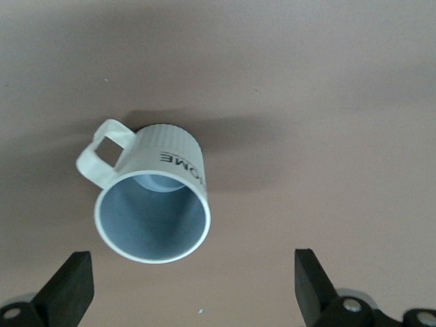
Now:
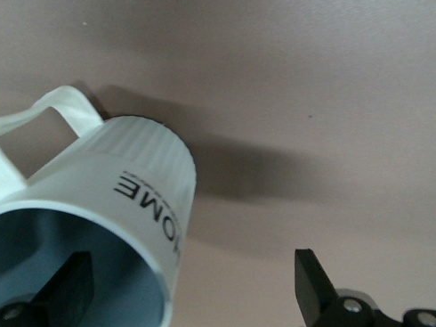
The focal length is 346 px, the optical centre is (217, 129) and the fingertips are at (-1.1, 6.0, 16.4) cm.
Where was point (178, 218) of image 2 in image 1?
[198, 169]
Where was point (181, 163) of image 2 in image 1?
[189, 142]
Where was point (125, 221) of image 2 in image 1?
[172, 171]
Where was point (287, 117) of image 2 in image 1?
[243, 95]
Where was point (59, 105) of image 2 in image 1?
[108, 132]
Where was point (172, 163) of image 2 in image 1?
[184, 143]
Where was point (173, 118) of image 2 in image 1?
[175, 118]
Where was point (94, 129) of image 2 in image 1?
[132, 139]
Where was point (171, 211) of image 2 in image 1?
[192, 165]
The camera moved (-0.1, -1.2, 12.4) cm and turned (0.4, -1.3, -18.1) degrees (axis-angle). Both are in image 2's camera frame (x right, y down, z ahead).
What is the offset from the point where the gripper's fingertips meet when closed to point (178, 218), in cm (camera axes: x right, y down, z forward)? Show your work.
Same point in image 1: (198, 169)
Lens distortion: small
Without the rotation = (198, 169) rotated by (-0.4, 1.3, 18.1) degrees = (194, 165)
Shift in y = 165 - 218 = -53 px
Pixels from centre = 165 - 129 = 36 px
Depth = (focal length · move down - pixels from centre · move ahead) / shift = (346 · (-1.2) - 36 · 12.4) / (-53) = (-415.2 - 446.4) / (-53) = -861.6 / (-53) = 16.3 cm
Right of the camera = (x - centre x) · depth / focal length = (178 - 217) · 16.3 / 346 = -1.8 cm
Down from the camera = (y - centre y) · depth / focal length = (218 - 129) · 16.3 / 346 = 4.2 cm
Offset = (right, down, depth) - fingertips = (-1.8, 4.2, 16.3) - (-1.1, 6.0, 16.4) = (-0.7, -1.8, -0.1) cm
Between the fingers? no
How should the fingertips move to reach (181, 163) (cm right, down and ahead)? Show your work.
Same point in image 1: (189, 142)
Lens distortion: small
Without the rotation = (189, 142) rotated by (-0.4, 1.3, 18.1) degrees = (194, 136)
Shift in y = 136 - 163 = -27 px
Pixels from centre = 136 - 129 = 7 px
Depth = (focal length · move down - pixels from centre · move ahead) / shift = (346 · (-1.2) - 7 · 12.4) / (-27) = (-415.2 - 86.8) / (-27) = -502 / (-27) = 18.6 cm
Right of the camera = (x - centre x) · depth / focal length = (181 - 217) · 18.6 / 346 = -1.9 cm
Down from the camera = (y - centre y) · depth / focal length = (163 - 129) · 18.6 / 346 = 1.8 cm
Offset = (right, down, depth) - fingertips = (-1.9, 1.8, 18.6) - (-1.1, 6.0, 16.4) = (-0.8, -4.2, 2.2) cm
Between the fingers? no
